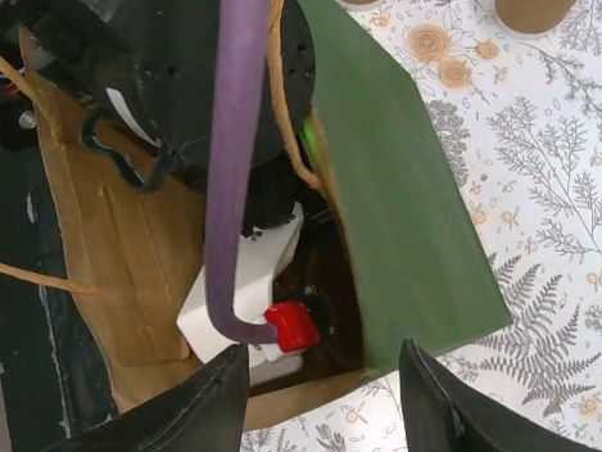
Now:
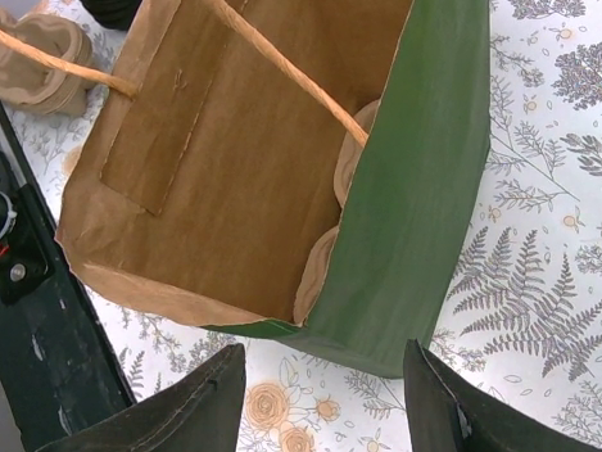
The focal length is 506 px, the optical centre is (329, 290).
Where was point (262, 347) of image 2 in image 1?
hidden
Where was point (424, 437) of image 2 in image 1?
on the gripper
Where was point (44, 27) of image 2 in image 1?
out of view
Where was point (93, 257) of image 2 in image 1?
moved
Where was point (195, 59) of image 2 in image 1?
moved
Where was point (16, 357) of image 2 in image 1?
[3, 209]
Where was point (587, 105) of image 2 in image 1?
out of view
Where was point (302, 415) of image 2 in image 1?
hidden
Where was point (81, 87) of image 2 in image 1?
out of view
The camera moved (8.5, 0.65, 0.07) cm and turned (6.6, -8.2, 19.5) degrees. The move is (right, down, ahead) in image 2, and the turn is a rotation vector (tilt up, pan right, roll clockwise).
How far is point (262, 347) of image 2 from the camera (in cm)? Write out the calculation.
Match in image 1: hidden, so can't triangulate
Estimated depth ≈ 44.7 cm
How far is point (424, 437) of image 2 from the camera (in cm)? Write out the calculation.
Match in image 1: it moves with the camera, so can't triangulate
Estimated depth ≈ 11.7 cm
